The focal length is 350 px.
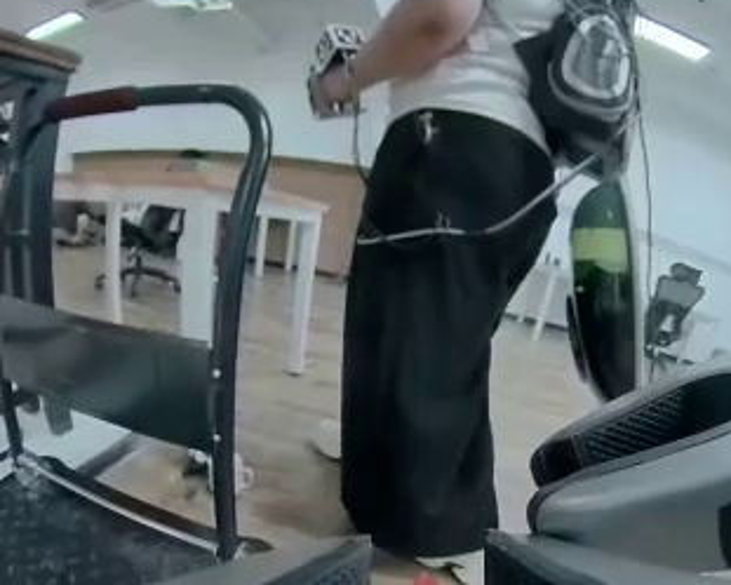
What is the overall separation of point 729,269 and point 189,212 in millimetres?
5211

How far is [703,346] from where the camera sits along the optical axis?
3.200m

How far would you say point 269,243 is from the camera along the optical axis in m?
4.384

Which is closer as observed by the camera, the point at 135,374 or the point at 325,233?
the point at 135,374

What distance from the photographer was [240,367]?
157.6 cm

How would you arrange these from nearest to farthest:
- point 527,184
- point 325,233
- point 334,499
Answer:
point 527,184 < point 334,499 < point 325,233

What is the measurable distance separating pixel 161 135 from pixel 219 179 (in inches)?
197.83

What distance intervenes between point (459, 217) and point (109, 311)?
6.486 ft

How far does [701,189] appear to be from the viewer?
305.1 centimetres

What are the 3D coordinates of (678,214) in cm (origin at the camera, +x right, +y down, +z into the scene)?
(347.8, -105.7, 318.8)

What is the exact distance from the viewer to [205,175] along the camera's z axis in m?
0.779

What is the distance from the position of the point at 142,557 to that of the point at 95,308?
2.120 m

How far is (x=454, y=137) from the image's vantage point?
1.651 ft

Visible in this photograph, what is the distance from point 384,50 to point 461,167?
0.248m

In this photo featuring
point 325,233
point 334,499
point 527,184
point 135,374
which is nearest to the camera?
point 135,374

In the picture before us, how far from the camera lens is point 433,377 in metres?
0.536

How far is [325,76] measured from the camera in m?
0.653

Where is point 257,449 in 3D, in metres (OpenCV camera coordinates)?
(-0.341, 0.464, 1.009)

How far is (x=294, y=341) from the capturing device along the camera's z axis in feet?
5.133

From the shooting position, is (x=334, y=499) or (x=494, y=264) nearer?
(x=494, y=264)

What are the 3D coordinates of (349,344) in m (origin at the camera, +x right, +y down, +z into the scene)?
(-0.030, 0.090, 0.624)

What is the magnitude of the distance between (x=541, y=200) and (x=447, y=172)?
0.498 ft

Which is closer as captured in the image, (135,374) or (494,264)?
(135,374)
